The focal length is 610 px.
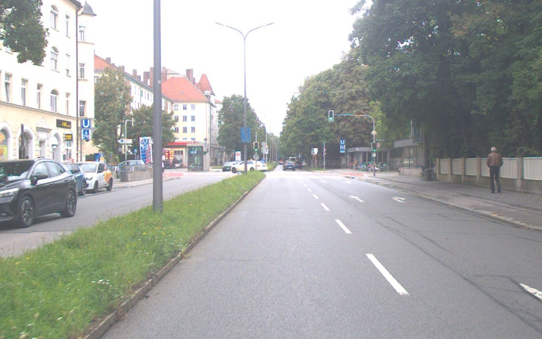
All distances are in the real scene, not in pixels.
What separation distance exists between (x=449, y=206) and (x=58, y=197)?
12933mm

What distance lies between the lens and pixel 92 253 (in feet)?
22.8

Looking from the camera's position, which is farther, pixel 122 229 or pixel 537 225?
pixel 537 225

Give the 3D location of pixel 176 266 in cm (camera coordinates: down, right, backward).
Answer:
(129, -133, -868)

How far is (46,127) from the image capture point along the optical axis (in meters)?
51.8

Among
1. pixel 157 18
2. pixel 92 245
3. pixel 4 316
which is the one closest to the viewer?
pixel 4 316

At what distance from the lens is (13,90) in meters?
45.7

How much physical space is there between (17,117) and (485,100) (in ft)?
113

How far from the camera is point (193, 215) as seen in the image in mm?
12434

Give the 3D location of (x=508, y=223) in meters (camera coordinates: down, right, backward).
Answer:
(1.39, 6.39, -16.20)

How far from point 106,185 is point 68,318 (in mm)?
30245

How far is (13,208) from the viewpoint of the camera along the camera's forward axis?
14.8 m

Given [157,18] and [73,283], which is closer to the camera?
[73,283]

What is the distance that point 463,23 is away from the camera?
2428cm

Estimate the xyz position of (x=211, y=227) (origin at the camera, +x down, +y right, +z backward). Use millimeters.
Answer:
(1163, -1263, -12996)

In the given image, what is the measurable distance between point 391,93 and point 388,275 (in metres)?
27.4

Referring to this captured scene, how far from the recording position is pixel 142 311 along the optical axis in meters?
6.20

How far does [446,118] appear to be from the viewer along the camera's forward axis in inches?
1476

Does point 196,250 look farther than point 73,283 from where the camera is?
Yes

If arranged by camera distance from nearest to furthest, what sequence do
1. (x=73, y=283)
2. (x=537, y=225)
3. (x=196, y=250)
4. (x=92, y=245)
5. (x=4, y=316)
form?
1. (x=4, y=316)
2. (x=73, y=283)
3. (x=92, y=245)
4. (x=196, y=250)
5. (x=537, y=225)

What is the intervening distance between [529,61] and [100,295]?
20.9m

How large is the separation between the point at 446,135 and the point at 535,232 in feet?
78.3

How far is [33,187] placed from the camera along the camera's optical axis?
15181 millimetres
